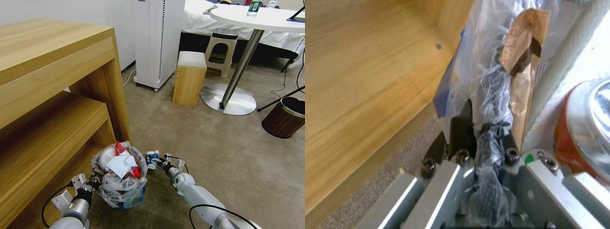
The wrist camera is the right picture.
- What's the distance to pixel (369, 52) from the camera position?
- approx. 31 centimetres
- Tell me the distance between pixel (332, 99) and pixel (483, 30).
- approx. 24 centimetres
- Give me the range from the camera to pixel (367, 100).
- approx. 28 centimetres
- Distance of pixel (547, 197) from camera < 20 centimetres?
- yes
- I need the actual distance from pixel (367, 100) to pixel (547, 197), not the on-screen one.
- approx. 27 centimetres
